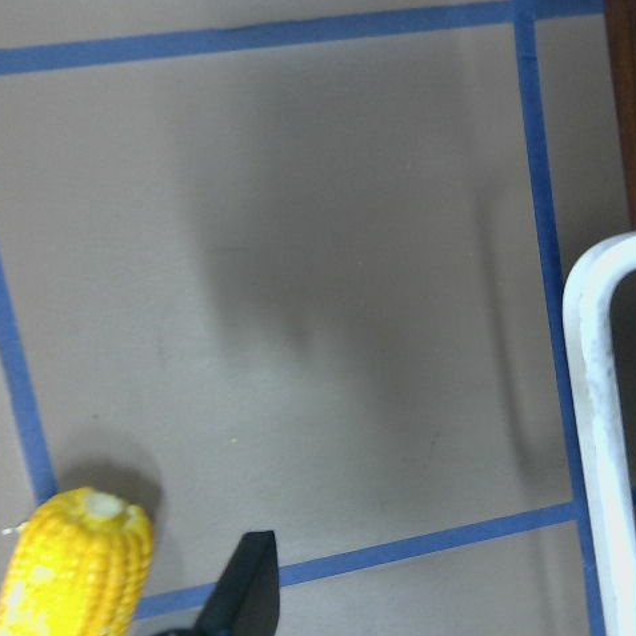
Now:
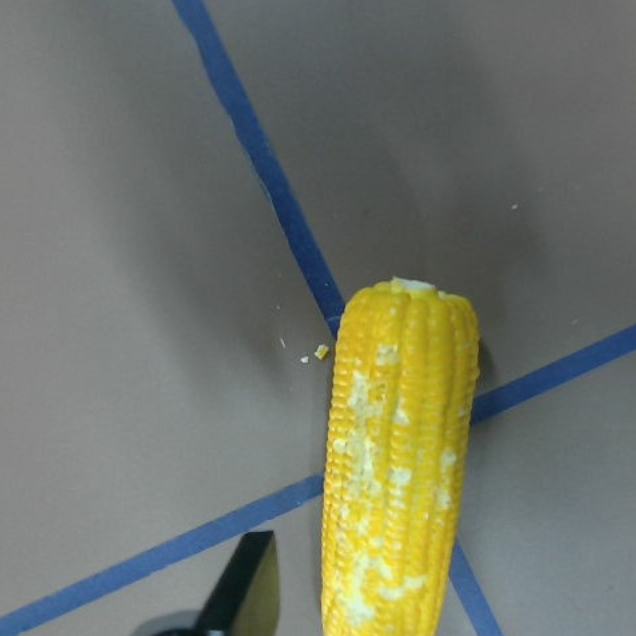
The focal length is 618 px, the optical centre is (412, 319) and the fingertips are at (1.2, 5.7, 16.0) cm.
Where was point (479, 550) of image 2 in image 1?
out of view
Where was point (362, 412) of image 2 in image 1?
[12, 614]
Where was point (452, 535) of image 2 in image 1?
out of view
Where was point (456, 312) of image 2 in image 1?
[120, 546]
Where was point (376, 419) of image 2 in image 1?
[22, 625]
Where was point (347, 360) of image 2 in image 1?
[15, 565]
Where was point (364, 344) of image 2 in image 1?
[31, 558]
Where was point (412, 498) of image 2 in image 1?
out of view
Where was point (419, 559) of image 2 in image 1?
out of view
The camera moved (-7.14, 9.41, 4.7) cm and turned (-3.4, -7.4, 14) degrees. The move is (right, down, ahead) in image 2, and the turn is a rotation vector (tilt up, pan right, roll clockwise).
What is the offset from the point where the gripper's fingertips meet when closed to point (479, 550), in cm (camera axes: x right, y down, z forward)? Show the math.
Same point in image 1: out of view, so can't triangulate
Depth ~ 26.2 cm
Right of the camera = (x - centre x) * depth / focal length = (479 - 412) * 26.2 / 618 = 2.8 cm
Down from the camera = (y - centre y) * depth / focal length = (550 - 319) * 26.2 / 618 = 9.8 cm
Offset = (right, down, depth) - fingertips = (2.8, 9.8, 26.2) - (1.2, 5.7, 16.0) = (1.6, 4.1, 10.2) cm
Between the fingers? no
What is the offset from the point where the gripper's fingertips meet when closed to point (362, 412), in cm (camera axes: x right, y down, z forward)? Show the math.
Same point in image 1: (12, 614)
Lens distortion: small
Corrected for the turn = (12, 614) rotated by (3.4, 7.4, -14) degrees = (195, 624)
Disparity in y = 624 - 412 = 212 px
Pixels from centre = 624 - 319 = 305 px
Depth = (focal length * move down - pixels from centre * move ahead) / disparity = (618 * 9.41 - 305 * 4.7) / 212 = (5815.38 - 1433.5) / 212 = 4381.88 / 212 = 20.7 cm
Right of the camera = (x - centre x) * depth / focal length = (362 - 412) * 20.7 / 618 = -1.7 cm
Down from the camera = (y - centre y) * depth / focal length = (412 - 319) * 20.7 / 618 = 3.1 cm
Offset = (right, down, depth) - fingertips = (-1.7, 3.1, 20.7) - (1.2, 5.7, 16.0) = (-2.9, -2.6, 4.7) cm
Between the fingers? no
